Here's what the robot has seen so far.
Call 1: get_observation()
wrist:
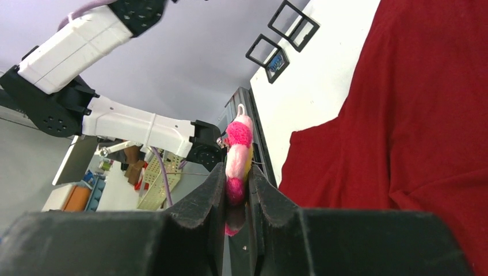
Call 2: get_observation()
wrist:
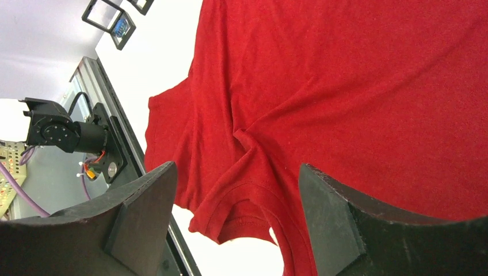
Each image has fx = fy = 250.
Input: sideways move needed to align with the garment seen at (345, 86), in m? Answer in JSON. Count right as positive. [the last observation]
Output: {"right_m": 0.121}
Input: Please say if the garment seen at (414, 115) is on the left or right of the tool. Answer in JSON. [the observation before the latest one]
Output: {"value": "right"}
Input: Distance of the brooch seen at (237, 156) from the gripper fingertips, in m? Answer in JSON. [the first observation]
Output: {"value_m": 0.031}
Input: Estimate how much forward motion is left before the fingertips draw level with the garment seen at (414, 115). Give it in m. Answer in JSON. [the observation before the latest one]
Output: {"value_m": 0.126}
